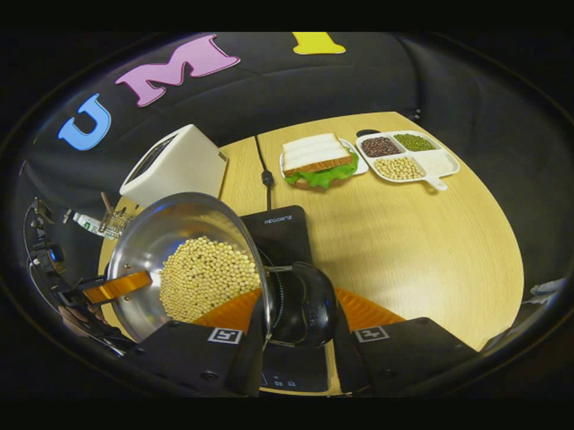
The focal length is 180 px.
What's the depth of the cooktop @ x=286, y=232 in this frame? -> I'd estimate 19.9 cm.
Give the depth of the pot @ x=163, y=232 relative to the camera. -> Close to 20.9 cm.
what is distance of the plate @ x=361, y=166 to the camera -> I'd estimate 25.0 cm.
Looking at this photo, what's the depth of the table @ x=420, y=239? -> The table @ x=420, y=239 sits about 16.9 cm away.
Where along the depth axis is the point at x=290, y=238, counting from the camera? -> About 19.3 cm.
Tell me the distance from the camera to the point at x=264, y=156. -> About 34.0 cm.
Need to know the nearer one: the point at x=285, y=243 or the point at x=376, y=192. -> Looks like the point at x=285, y=243.
